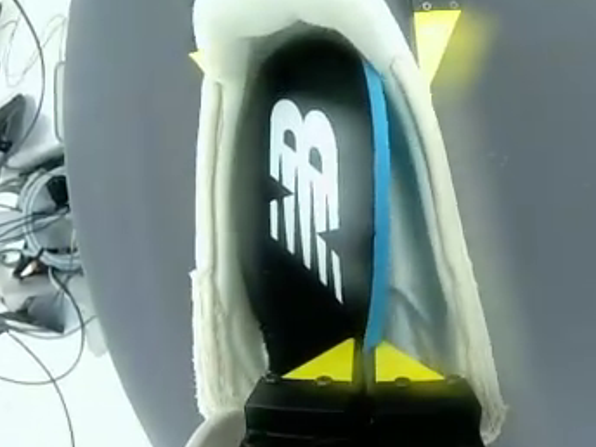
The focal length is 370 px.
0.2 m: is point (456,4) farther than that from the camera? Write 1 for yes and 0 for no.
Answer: 0
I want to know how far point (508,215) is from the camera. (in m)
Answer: 0.163 m
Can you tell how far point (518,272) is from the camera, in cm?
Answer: 16.6 cm
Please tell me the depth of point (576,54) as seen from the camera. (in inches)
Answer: 5.5 in
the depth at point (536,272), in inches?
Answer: 6.5 in
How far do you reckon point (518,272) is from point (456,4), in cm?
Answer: 13.7 cm
